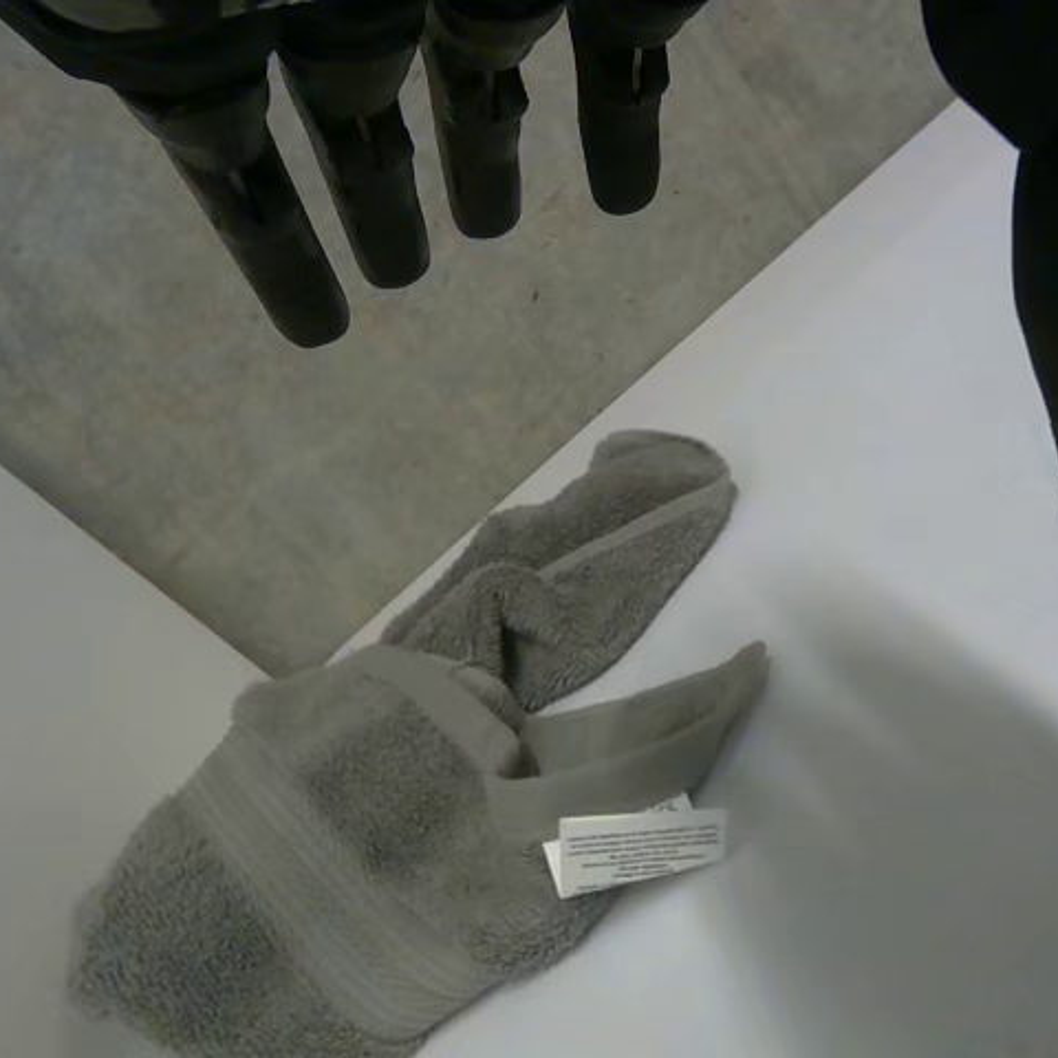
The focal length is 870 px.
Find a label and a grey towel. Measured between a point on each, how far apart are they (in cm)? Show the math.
Label: pixel (598, 854), depth ≈ 23.5 cm
Grey towel: pixel (340, 882), depth ≈ 29.8 cm
Difference across the image ≈ 9.9 cm
Depth difference = 29.8 - 23.5 = 6.3 cm
Straight-line distance = √(difference across the image² + depth difference²) = √(9.9² + 6.3²) = 11.7 cm
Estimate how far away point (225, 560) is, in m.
0.67
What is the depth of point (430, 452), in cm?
67.2
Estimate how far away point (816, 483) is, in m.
0.36
